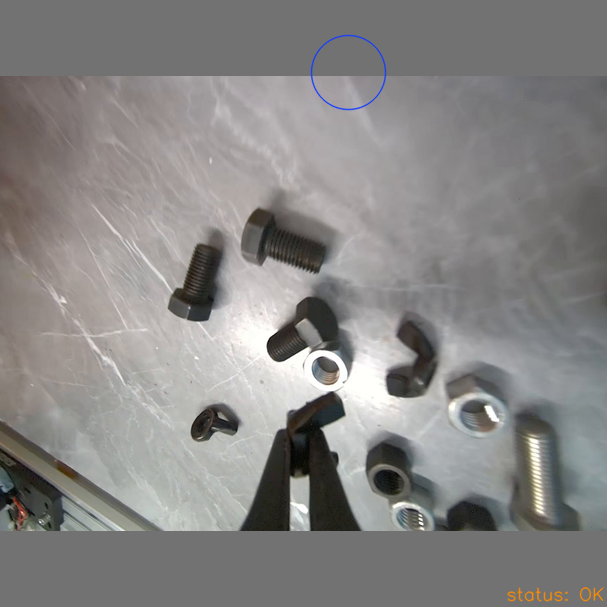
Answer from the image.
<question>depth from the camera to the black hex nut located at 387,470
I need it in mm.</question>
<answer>149mm</answer>
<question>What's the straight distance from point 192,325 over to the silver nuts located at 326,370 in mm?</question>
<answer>97mm</answer>
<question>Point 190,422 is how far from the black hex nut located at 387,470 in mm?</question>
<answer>149mm</answer>
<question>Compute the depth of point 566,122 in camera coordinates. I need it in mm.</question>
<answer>95mm</answer>
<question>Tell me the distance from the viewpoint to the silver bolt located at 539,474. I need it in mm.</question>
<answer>118mm</answer>
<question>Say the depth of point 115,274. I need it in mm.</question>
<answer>187mm</answer>
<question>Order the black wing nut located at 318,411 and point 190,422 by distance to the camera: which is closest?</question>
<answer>The black wing nut located at 318,411</answer>
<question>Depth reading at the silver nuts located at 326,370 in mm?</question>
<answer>147mm</answer>
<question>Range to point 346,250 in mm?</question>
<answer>132mm</answer>
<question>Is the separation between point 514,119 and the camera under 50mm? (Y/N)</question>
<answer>N</answer>
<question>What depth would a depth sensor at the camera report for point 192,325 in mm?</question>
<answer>177mm</answer>
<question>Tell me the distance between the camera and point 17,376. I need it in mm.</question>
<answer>271mm</answer>
